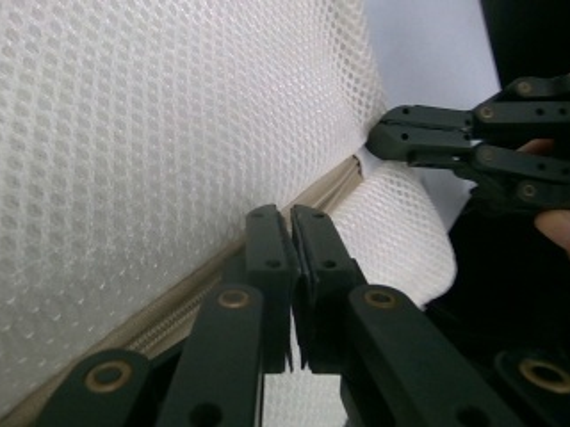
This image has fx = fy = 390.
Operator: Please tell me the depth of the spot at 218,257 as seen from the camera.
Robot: The depth is 4.2 in.
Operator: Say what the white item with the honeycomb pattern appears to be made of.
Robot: It seems to be made of a woven mesh fabric.
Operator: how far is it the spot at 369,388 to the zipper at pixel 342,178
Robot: They're about 4.2 in apart.
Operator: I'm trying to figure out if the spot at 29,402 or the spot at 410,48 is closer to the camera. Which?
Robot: Should be the spot at 29,402.
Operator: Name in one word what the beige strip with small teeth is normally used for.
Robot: Fastening
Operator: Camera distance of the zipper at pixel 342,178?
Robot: 6.5 in or so.
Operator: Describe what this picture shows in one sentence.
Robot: Dark gripper fingers reach toward a white mesh fabric item with a beige zipper, while a second dark gripper holds it near the zipper's end and part of a person's hand shows at the right edge.
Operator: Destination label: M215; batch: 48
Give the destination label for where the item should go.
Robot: Label M215
